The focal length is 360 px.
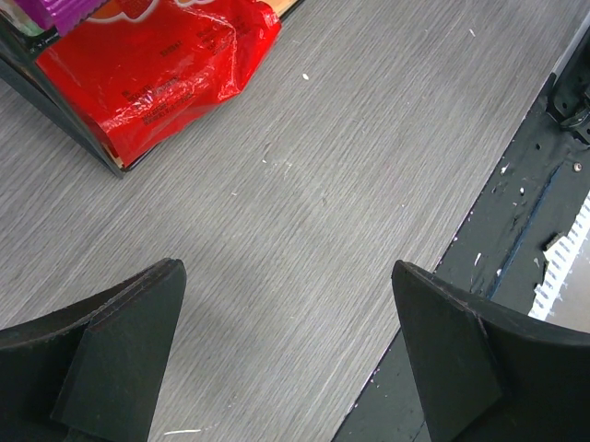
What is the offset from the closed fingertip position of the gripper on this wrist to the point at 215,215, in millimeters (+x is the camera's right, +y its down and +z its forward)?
(-55, -23, 114)

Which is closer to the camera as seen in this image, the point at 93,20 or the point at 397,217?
the point at 93,20

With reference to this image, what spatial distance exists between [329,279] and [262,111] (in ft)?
0.46

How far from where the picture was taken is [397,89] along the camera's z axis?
12.61 inches

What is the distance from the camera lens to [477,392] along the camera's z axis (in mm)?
83

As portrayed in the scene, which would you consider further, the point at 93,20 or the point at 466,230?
the point at 466,230

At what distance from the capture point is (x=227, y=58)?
8.51 inches

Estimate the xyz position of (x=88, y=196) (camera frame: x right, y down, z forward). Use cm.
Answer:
(-13.8, -1.8, 24.0)

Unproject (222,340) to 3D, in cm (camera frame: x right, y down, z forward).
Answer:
(-5.2, 8.4, 25.7)

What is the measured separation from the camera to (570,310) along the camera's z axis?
35.7cm

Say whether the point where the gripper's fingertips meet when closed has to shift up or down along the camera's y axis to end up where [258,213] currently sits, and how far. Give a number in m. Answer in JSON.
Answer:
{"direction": "up", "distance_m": 0.026}

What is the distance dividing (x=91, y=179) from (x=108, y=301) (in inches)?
6.99

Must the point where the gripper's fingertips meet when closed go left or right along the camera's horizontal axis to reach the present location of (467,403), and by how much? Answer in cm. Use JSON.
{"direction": "right", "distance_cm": 4.5}

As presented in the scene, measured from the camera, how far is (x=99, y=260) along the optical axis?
23.8 cm

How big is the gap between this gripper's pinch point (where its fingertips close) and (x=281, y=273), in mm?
127

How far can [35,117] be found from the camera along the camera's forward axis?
23.4 centimetres

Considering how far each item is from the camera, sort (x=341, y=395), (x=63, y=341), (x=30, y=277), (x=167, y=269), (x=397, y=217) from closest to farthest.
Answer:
(x=63, y=341) → (x=167, y=269) → (x=30, y=277) → (x=341, y=395) → (x=397, y=217)

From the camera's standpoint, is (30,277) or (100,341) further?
(30,277)

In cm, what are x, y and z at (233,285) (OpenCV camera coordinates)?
(-4.5, 4.6, 26.3)

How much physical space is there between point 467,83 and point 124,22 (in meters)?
0.30

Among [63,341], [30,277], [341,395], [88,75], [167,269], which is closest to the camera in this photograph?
[63,341]

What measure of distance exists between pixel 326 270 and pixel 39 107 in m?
0.22

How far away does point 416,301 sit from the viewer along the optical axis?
12.2 centimetres

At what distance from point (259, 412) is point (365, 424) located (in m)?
0.09

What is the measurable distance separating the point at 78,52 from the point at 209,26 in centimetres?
7.2

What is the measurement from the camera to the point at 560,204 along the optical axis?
1.191ft

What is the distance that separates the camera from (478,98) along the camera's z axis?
34.7 centimetres
